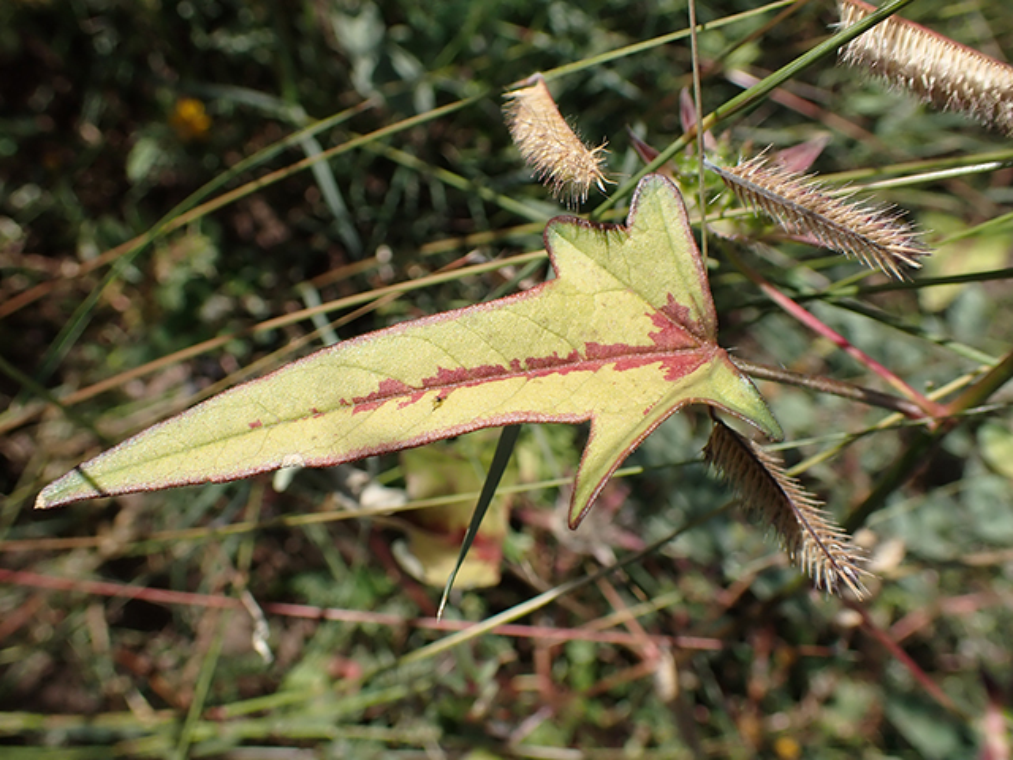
**Question:** how big is the arrow-shaped leaf at (474,371) lengthwise
Give it in cm. Answer in a sentence.
**Answer:** It's 6.1cm long.

**Question:** How far back from the lens is the arrow-shaped leaf at (474,371) in cm? Answer in a sentence.
**Answer:** I'd estimate 8.2cm.

**Question:** Work out how far the red plant stem at (841,341) is from the arrow-shaped leaf at (474,371). Give it in cm. Tell me briefly.
**Answer:** Around 4.8cm.

